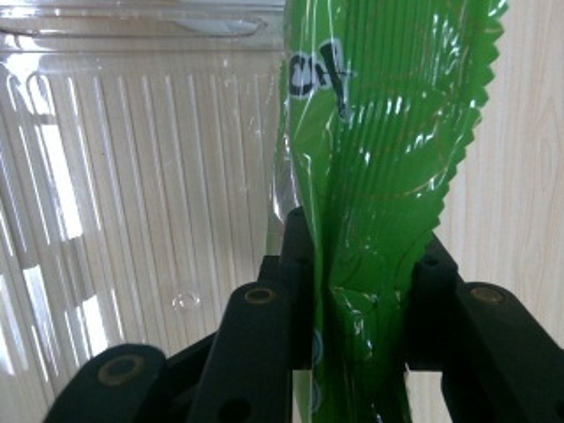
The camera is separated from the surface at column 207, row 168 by 7.9 inches.
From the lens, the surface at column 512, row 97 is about 8.9 inches away.
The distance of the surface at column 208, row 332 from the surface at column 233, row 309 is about 6.5 inches.
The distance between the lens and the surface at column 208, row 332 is 8.8 inches.
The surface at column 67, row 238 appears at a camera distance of 7.7 inches.
